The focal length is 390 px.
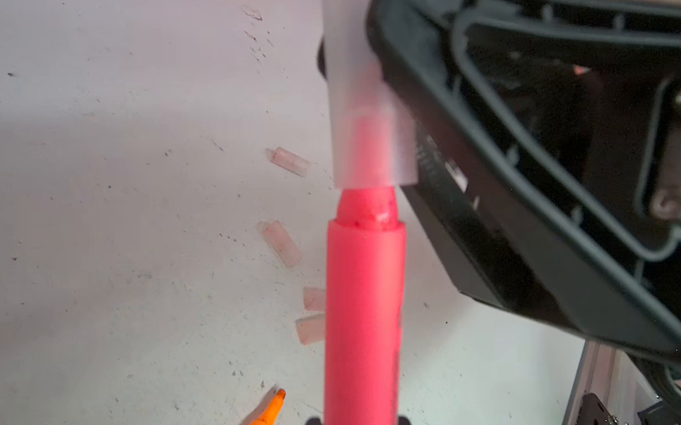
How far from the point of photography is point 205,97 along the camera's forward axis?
0.376 m

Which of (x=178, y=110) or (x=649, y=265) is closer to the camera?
(x=649, y=265)

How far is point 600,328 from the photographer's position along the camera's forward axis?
7.9cm

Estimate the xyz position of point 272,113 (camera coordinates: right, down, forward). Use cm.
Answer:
(-7.2, -9.9, 42.2)

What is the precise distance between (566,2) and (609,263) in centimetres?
4.4

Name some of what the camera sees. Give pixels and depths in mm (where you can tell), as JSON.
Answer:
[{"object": "translucent whitish pen cap", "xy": [359, 79]}, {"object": "hot pink pen", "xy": [364, 331], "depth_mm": 66}]

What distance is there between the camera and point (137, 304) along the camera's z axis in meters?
0.238

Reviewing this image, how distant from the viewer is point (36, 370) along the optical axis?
0.638ft

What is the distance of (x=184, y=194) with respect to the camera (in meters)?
0.301

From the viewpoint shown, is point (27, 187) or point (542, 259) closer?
point (542, 259)

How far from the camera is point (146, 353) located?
0.225 metres

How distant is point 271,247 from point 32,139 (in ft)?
0.564

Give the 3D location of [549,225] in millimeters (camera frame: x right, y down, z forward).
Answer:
(36, 2, 67)

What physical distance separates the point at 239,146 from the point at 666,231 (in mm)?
338

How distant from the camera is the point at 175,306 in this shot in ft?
0.820

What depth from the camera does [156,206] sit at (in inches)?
11.11

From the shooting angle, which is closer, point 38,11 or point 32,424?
point 32,424
